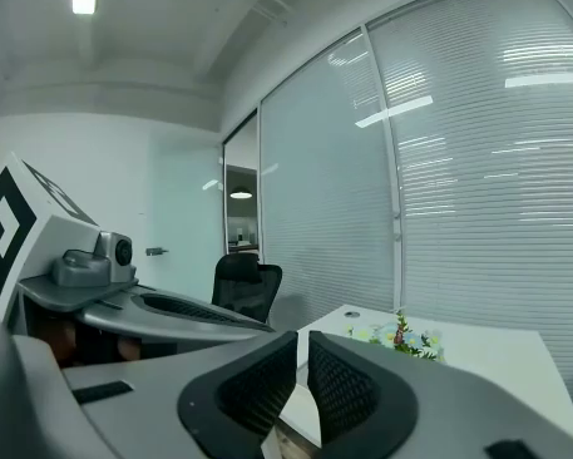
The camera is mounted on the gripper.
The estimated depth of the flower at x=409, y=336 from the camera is 0.24 metres.
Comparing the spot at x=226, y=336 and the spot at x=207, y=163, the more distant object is the spot at x=207, y=163.
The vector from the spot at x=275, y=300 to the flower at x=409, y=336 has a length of 1.34 metres.
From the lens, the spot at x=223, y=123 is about 2.34 metres away.
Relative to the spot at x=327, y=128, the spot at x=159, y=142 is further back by 0.90 metres.
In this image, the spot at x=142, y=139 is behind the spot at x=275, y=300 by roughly 0.35 metres.
